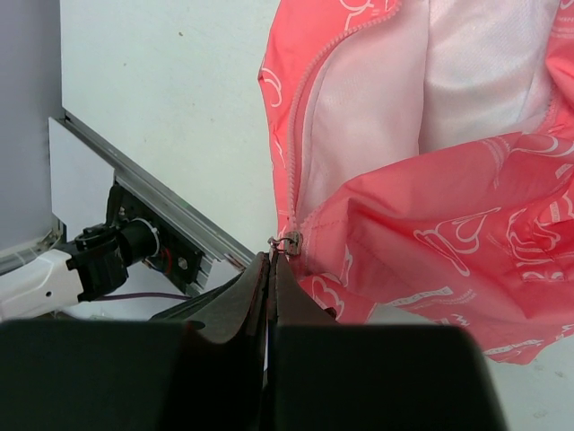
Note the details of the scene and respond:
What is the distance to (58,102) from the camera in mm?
631

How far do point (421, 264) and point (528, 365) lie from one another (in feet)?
0.713

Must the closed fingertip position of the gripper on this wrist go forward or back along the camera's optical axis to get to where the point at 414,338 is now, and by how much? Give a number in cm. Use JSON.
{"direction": "back", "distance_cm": 11.7}

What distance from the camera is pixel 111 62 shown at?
49.8cm

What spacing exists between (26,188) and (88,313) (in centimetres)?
32.0

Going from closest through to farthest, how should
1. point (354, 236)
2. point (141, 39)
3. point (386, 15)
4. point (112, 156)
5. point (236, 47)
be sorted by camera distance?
point (354, 236) → point (386, 15) → point (236, 47) → point (141, 39) → point (112, 156)

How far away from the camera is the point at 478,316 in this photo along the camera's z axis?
22.5 centimetres

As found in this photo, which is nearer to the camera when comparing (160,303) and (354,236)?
(354,236)

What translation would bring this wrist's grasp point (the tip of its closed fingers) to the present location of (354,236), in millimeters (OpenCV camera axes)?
(43, -8, 45)

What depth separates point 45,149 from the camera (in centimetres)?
67.4

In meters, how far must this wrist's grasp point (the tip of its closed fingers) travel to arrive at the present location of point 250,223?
0.308

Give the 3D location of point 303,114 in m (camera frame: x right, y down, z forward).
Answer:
(0.011, -0.070, 0.230)

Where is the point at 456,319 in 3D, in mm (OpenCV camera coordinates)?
(111, 64, 228)

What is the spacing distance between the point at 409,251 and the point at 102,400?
0.630ft

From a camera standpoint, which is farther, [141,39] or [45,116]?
[45,116]

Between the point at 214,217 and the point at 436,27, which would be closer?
the point at 436,27

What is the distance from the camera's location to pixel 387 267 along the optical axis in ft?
0.680

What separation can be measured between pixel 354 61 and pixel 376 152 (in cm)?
6.9

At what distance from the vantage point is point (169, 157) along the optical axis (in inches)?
19.61

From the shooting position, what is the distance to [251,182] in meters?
0.431

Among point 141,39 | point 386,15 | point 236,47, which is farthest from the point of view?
point 141,39

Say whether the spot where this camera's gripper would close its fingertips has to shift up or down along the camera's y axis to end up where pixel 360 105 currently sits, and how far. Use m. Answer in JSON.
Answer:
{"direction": "up", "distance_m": 0.099}

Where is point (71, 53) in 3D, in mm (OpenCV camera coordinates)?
(-337, -261, 542)

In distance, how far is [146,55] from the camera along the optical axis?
45.4 cm

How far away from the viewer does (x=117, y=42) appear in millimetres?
478

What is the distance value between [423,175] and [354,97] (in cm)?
8.9

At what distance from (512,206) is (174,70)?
1.310 ft
